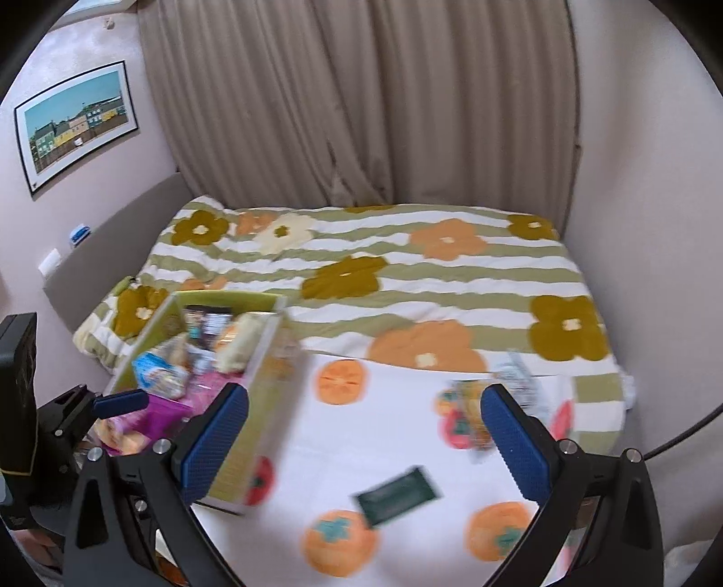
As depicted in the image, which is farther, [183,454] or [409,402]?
[409,402]

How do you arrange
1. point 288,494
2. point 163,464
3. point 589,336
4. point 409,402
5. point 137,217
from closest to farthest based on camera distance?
point 163,464, point 288,494, point 409,402, point 589,336, point 137,217

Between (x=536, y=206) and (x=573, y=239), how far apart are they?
9.59 inches

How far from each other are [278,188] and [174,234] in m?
0.625

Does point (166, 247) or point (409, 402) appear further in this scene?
point (166, 247)

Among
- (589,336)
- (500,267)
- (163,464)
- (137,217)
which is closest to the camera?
(163,464)

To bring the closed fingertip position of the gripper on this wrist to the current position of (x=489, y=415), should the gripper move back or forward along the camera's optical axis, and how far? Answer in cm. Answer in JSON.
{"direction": "back", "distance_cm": 3.2}

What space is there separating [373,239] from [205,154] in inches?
43.85

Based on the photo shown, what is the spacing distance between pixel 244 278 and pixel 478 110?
3.926 ft

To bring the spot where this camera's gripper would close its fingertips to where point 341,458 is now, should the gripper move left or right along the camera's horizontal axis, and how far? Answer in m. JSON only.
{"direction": "left", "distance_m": 0.027}

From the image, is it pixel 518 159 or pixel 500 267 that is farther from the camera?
pixel 518 159

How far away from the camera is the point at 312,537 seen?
0.790 feet

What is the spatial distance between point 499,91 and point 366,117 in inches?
23.87

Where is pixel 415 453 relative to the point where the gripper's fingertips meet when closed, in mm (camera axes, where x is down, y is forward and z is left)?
(146, 180, -67)

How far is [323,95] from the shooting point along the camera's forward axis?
3.021 feet

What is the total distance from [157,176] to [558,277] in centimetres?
193.2

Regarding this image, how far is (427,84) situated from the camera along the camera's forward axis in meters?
0.847

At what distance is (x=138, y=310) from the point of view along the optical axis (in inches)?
31.41

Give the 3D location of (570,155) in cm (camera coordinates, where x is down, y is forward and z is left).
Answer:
(-65.5, 80.3, -90.2)

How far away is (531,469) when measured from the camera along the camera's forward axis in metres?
0.063

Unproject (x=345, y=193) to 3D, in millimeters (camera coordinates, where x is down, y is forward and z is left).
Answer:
(-550, 1273, 80)

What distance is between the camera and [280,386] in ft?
1.207

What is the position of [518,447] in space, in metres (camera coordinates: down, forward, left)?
(0.047, 0.073, -0.052)

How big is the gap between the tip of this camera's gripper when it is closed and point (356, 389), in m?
0.276

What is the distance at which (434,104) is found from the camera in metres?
0.899

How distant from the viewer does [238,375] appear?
1.051 feet

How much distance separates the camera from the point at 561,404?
30.1cm
